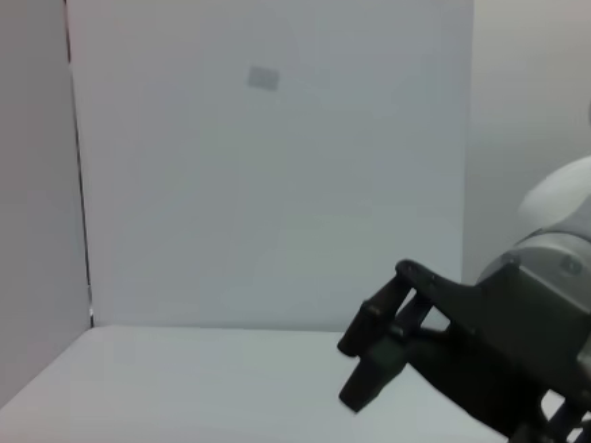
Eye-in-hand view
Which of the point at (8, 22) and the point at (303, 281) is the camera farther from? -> point at (303, 281)
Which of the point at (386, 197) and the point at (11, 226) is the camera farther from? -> point at (386, 197)
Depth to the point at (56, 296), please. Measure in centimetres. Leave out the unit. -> 80.9
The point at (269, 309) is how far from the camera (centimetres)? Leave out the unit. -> 87.8
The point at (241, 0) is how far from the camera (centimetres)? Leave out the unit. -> 81.6
